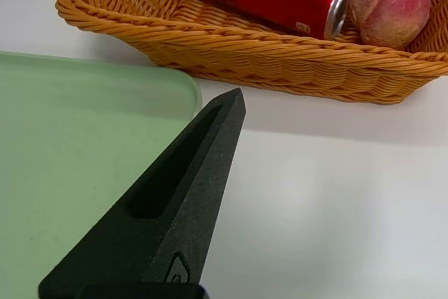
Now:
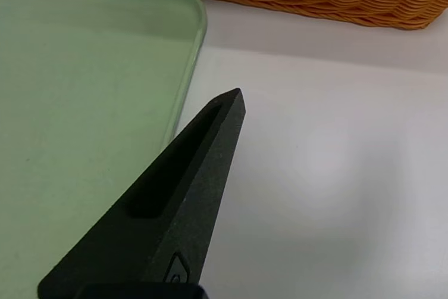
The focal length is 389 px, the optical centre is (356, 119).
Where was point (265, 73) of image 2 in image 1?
[254, 149]
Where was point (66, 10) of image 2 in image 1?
[72, 93]
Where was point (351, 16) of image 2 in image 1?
[333, 94]
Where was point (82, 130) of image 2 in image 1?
[84, 209]
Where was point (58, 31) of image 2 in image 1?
[63, 113]
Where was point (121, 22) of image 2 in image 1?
[122, 104]
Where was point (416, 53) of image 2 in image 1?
[392, 126]
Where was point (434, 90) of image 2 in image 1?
[409, 161]
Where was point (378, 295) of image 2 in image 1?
out of view
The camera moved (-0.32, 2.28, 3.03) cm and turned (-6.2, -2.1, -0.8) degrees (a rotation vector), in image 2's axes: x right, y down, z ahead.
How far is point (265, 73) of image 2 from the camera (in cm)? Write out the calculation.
Match in image 1: (254, 149)
Lens distortion: small
Corrected for the turn = (254, 149) rotated by (6.2, 2.1, 0.8) degrees = (269, 105)
Disparity in y = 105 - 73 = 32 px
Pixels from centre = 105 - 119 = -14 px
Depth = (focal length * move down - pixels from centre * move ahead) / disparity = (389 * 2.28 - (-14) * 3.03) / 32 = (886.92 - (-42.42)) / 32 = 929.34 / 32 = 29.0 cm
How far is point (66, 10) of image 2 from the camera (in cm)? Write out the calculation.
Match in image 1: (72, 93)
Lens distortion: small
Corrected for the turn = (72, 93) rotated by (6.2, 2.1, 0.8) degrees = (90, 48)
Disparity in y = 48 - 10 = 38 px
Pixels from centre = 48 - 119 = -71 px
Depth = (focal length * move down - pixels from centre * move ahead) / disparity = (389 * 2.28 - (-71) * 3.03) / 38 = (886.92 - (-215.13)) / 38 = 1102.05 / 38 = 29.0 cm
